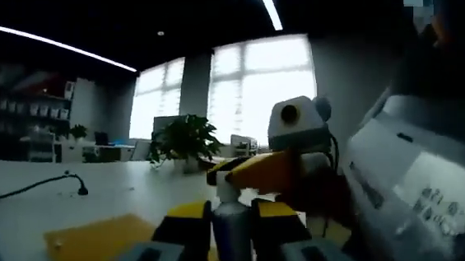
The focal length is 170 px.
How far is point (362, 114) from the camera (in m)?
1.918
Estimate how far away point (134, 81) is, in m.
4.389
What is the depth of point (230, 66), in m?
3.136
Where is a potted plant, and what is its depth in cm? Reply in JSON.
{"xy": [187, 139], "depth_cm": 107.7}
